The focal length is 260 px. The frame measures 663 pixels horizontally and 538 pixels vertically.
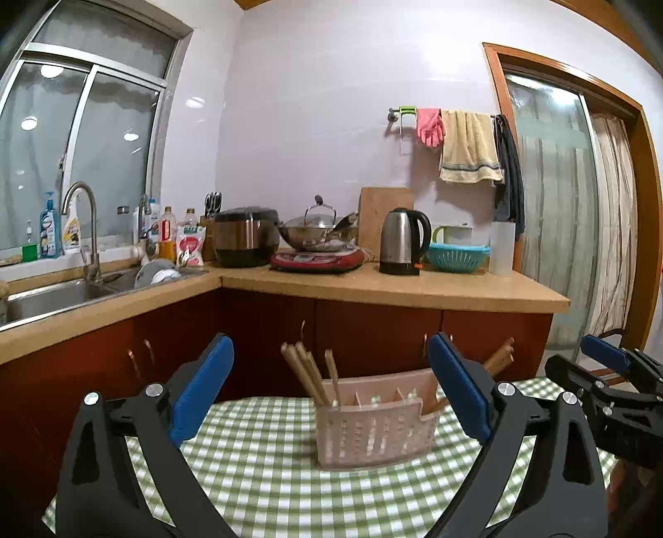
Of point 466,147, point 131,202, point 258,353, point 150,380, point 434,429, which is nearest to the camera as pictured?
point 434,429

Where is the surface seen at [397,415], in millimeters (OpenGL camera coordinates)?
(84, -189, -279)

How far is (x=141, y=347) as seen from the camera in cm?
50.7

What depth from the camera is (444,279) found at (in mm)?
800

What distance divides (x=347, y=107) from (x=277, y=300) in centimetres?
105.6

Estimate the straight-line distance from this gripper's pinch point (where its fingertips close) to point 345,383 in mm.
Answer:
234

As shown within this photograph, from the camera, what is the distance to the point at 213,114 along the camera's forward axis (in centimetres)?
133.6

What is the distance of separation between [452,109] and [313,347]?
3.855 ft

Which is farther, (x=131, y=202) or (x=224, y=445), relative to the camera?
(x=131, y=202)

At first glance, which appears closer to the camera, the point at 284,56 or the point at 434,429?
the point at 434,429

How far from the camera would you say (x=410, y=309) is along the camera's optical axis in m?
0.66

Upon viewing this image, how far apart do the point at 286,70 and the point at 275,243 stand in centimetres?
113.6

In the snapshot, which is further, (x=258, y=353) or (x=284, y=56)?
(x=284, y=56)

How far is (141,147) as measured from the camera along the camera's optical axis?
104.1cm

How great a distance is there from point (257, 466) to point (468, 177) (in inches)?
47.83

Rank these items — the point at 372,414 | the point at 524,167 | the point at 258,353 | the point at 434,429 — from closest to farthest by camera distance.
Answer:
the point at 372,414 → the point at 434,429 → the point at 258,353 → the point at 524,167

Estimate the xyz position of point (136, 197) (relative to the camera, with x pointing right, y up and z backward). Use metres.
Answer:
(-1.081, 0.388, -1.073)

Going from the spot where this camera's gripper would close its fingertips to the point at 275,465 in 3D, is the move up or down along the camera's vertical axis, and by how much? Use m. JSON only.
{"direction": "down", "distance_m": 0.273}

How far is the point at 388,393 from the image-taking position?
33.8 centimetres

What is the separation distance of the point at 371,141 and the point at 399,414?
1203mm

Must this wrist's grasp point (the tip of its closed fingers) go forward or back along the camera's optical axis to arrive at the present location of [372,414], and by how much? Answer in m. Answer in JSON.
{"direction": "forward", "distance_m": 0.143}

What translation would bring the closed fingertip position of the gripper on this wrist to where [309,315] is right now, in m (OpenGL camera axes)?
(-0.067, -0.110, -0.623)

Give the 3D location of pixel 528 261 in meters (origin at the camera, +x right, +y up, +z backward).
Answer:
(1.175, 0.037, -1.200)

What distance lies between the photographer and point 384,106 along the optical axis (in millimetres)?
1102

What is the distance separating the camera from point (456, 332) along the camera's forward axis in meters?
0.62

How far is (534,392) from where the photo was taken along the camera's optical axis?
40.5 centimetres

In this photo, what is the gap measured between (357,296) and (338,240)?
0.32 meters
